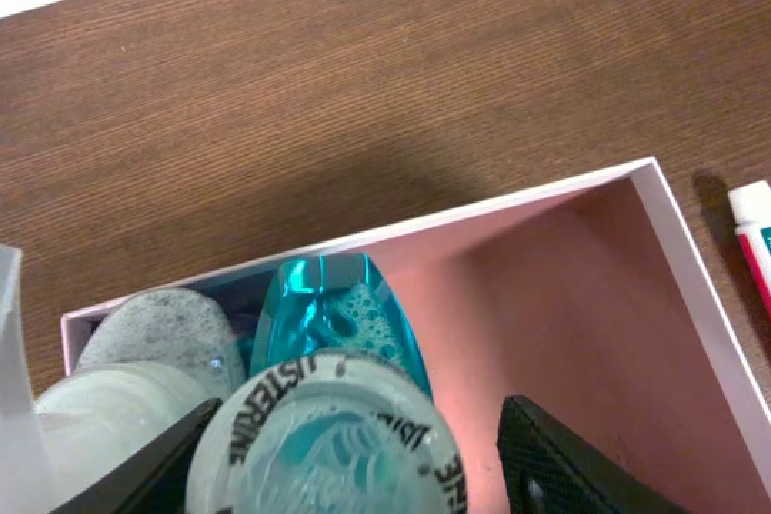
Q: Lateral offset direction of the toothpaste tube at (766, 230) relative to the TCP: left or right?
A: right
Q: How far should the end effector advance along its axis to be level with the toothpaste tube at (766, 230) in inches?
A: 5.3
